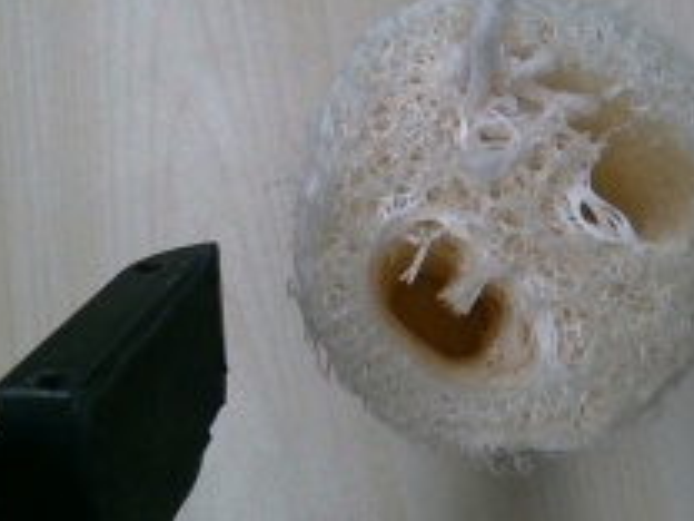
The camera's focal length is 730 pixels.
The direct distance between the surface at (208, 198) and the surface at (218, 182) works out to 0.5 centimeters.
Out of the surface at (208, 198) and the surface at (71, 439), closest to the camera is the surface at (71, 439).
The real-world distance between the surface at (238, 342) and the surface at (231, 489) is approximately 3.4 centimeters.
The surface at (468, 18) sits 8.7 centimeters from the camera.
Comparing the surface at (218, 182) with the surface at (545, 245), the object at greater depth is the surface at (218, 182).
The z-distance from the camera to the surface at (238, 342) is 17.8 centimeters.
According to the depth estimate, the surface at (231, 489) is 17.6 centimeters from the camera.
